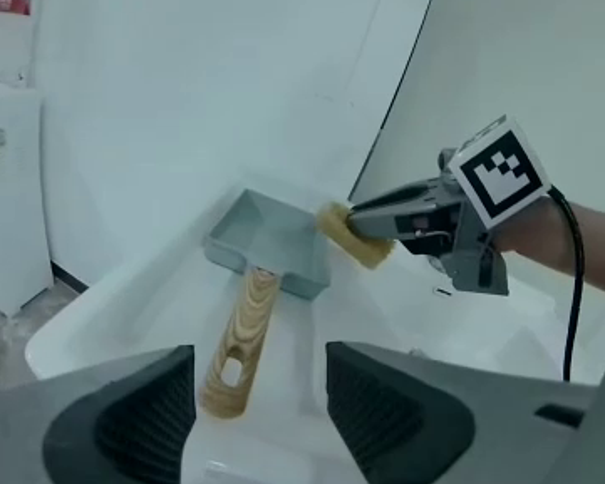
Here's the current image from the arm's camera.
[request] Seen from the camera, which is farther off, pixel (263, 208) or pixel (329, 277)?
[reply] pixel (263, 208)
[request] Seen from the camera, which is farther off, pixel (446, 46) or pixel (461, 231)?
[reply] pixel (446, 46)
[request] How far is pixel (329, 277) away from pixel (352, 30)? Measure in centimetres. Just the number.
[reply] 48
[request] I want to know how far pixel (352, 30) is from the camera. Measure in centimetres. Just the number.
[reply] 42
[request] Based on this photo, what's the distance between pixel (263, 208) and pixel (461, 231)? Measure in centimetres. Just the number.
[reply] 33
[request] Distance of pixel (309, 186) from camera < 30 centimeters? Write 1 for yes and 0 for no.
[reply] 0
[request] From the camera, how far is pixel (272, 22)? Measure in centimetres. Just the number.
[reply] 42
